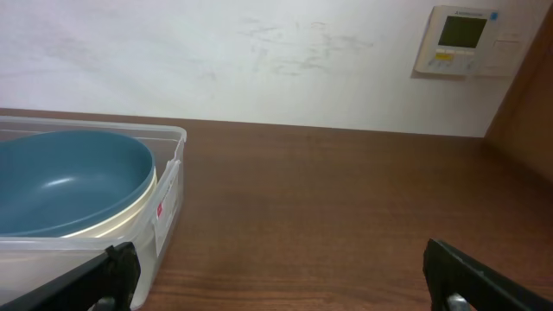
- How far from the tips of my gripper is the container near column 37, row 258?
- 193 mm in a straight line.
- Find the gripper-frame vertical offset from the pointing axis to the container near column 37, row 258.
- It's 73 mm down.
